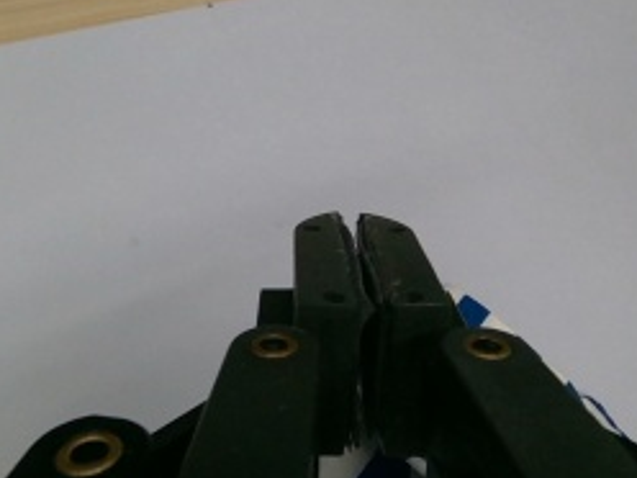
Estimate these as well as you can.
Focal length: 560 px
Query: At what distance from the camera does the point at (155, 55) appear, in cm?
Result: 24.6 cm or so.
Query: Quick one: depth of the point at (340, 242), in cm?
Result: Roughly 10.4 cm.
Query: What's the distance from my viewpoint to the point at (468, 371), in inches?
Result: Roughly 2.8 in.
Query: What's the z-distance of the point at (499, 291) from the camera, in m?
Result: It's about 0.214 m away.
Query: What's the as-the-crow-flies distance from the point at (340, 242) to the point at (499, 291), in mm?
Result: About 129 mm apart.
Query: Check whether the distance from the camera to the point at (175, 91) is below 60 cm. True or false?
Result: true
